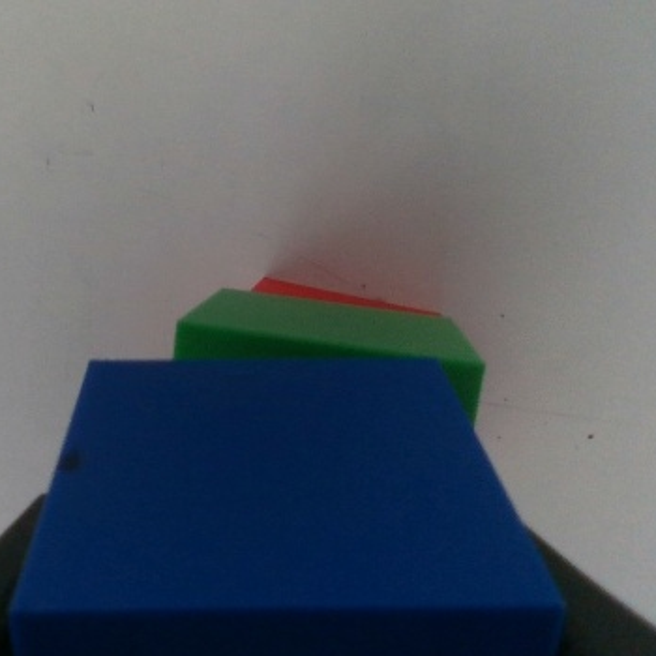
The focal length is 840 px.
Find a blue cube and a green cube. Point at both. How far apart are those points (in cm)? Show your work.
Blue cube: pixel (280, 516), depth ≈ 8.9 cm
Green cube: pixel (342, 338), depth ≈ 13.4 cm
Gap in the image plane ≈ 2.3 cm
Depth gap = 13.4 - 8.9 = 4.5 cm
Total distance = √(gap in the image plane² + depth gap²) = √(2.3² + 4.5²) = 5.1 cm
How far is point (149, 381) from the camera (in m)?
0.115
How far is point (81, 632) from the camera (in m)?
0.078
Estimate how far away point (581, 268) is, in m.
0.217
